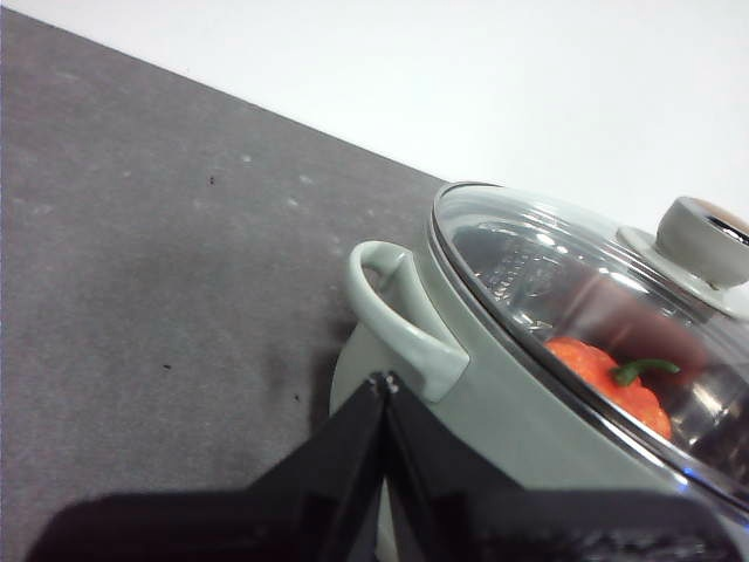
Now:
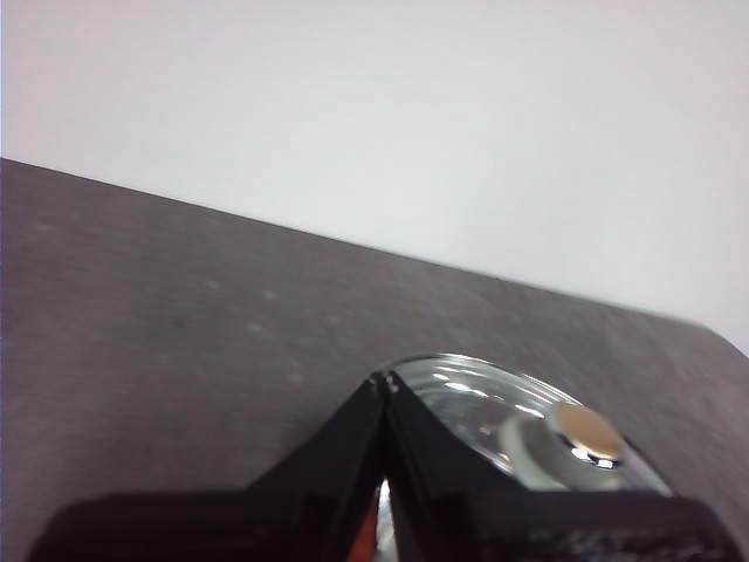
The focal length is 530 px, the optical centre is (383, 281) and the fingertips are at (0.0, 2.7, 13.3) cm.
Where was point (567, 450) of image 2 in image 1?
[720, 230]
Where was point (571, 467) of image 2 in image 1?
[722, 250]
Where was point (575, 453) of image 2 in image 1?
[730, 234]
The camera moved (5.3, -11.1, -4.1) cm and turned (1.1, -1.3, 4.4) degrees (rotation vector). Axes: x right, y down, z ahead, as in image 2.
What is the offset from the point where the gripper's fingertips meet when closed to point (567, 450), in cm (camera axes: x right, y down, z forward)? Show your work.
In image 1: (720, 230)
Lens distortion: small
Corrected for the turn = (720, 230) rotated by (-1.1, 1.3, -4.4) degrees = (732, 213)
Disparity in y = 213 - 450 = -237 px
Pixels from centre = 213 - 281 = -68 px
Depth = (focal length * move down - pixels from centre * move ahead) / disparity = (530 * (-11.1) - (-68) * (-4.1)) / (-237) = (-5883 - 278.8) / (-237) = -6161.8 / (-237) = 26.0 cm
Right of the camera ≈ 8.9 cm
Down from the camera ≈ 8.2 cm
Offset = (right, down, depth) - fingertips = (8.9, 8.2, 26.0) - (0.0, 2.7, 13.3) = (8.9, 5.5, 12.7) cm
Between the fingers? no
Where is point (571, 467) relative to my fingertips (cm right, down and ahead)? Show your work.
In image 1: (722, 250)
Lens distortion: small
Corrected for the turn = (722, 250) rotated by (-1.1, 1.3, -4.4) degrees = (736, 233)
Disparity in y = 233 - 467 = -234 px
Pixels from centre = 233 - 281 = -48 px
Depth = (focal length * move down - pixels from centre * move ahead) / disparity = (530 * (-11.1) - (-48) * (-4.1)) / (-234) = (-5883 - 196.8) / (-234) = -6079.8 / (-234) = 26.0 cm
Right of the camera = (x - centre x) * depth / focal length = (571 - 383) * 26.0 / 530 = 9.2 cm
Down from the camera = (y - centre y) * depth / focal length = (467 - 281) * 26.0 / 530 = 9.1 cm
Offset = (right, down, depth) - fingertips = (9.2, 9.1, 26.0) - (0.0, 2.7, 13.3) = (9.2, 6.4, 12.7) cm
Between the fingers? no
